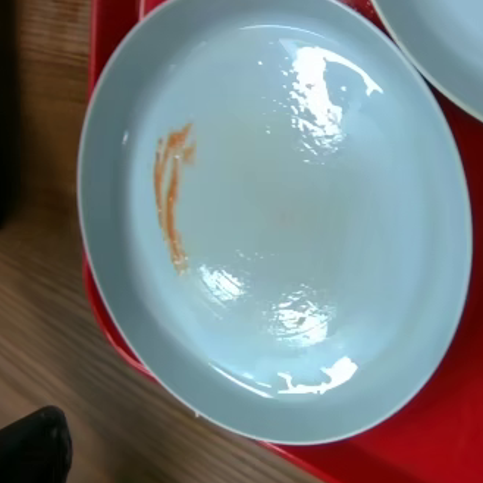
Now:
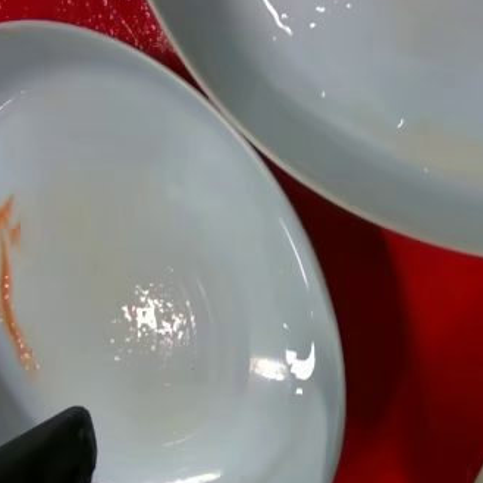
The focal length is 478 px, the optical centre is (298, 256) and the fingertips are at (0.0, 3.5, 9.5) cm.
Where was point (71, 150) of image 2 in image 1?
[249, 86]
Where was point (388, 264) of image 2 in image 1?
out of view
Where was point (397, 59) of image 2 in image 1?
out of view
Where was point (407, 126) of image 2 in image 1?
out of view
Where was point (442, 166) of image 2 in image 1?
out of view
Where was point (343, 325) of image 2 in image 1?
[475, 239]
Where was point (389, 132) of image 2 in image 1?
out of view
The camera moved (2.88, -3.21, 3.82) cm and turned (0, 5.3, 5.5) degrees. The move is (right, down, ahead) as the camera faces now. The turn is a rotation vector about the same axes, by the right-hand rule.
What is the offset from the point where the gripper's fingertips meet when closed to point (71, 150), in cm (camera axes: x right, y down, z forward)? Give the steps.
In image 1: (249, 86)
Lens distortion: small
Without the rotation = (249, 86) rotated by (0, -5.3, -5.5) degrees = (187, 91)
Disparity in x = 187 − 71 = 116 px
Pixels from centre = 187 − 298 = -111 px
Depth = (focal length × move right − pixels from centre × move ahead) / disparity = (478 × 2.88 − (-111) × 3.82) / 116 = (1376.64 − (-424.02)) / 116 = 1800.66 / 116 = 15.5 cm
Right of the camera = (x − centre x) × depth / focal length = (71 − 298) × 15.5 / 478 = -7.4 cm
Down from the camera = (y − centre y) × depth / focal length = (150 − 256) × 15.5 / 478 = -3.4 cm
From the fingertips = (right, down, depth) − fingertips = (-7.4, -3.4, 15.5) − (0.0, 3.5, 9.5) = (-7.4, -6.9, 6.0) cm
Between the fingers? no
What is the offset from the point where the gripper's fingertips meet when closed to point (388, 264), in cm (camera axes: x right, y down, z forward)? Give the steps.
In image 1: out of view, so can't triangulate
Depth ≈ 12.7 cm
Right of the camera = (x − centre x) × depth / focal length = (388 − 298) × 12.7 / 478 = 2.4 cm
Down from the camera = (y − centre y) × depth / focal length = (264 − 256) × 12.7 / 478 = 0.2 cm
From the fingertips = (right, down, depth) − fingertips = (2.4, 0.2, 12.7) − (0.0, 3.5, 9.5) = (2.4, -3.3, 3.2) cm
Between the fingers? no
